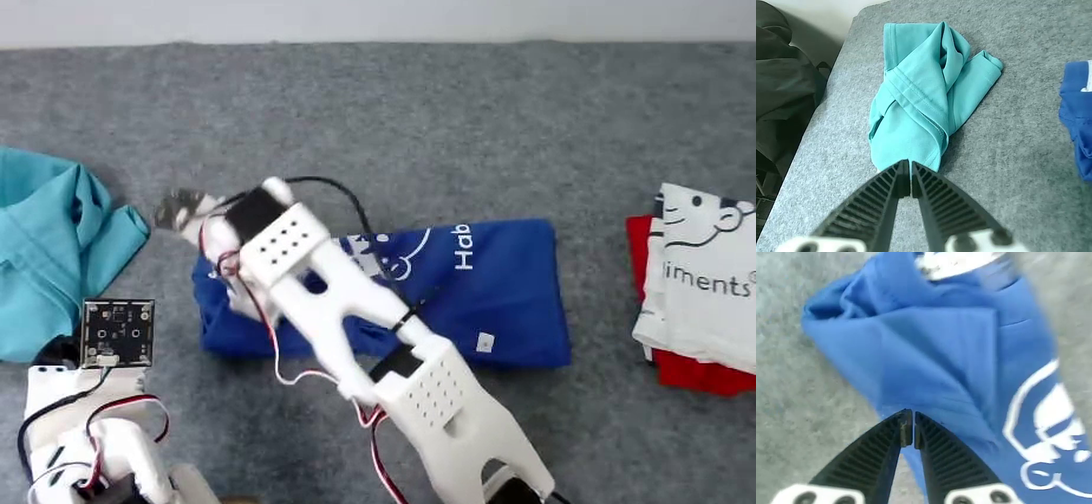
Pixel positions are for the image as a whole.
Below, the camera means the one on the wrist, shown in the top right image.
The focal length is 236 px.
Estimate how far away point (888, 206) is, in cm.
9.7
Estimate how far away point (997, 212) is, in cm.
20.7
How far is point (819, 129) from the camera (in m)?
0.435
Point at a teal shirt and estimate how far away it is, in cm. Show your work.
Position in the image: (929, 94)
Endpoints: (871, 158), (955, 30)
Span in pixels = √((955 - 871)² + (158 - 30)²) = 153 px
Actual span ≈ 18.4 cm
Depth = focal length × actual span / span in pixels = 236 × 18.4 / 153 = 28.4 cm
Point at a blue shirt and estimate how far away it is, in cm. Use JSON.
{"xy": [1076, 121], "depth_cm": 17.8}
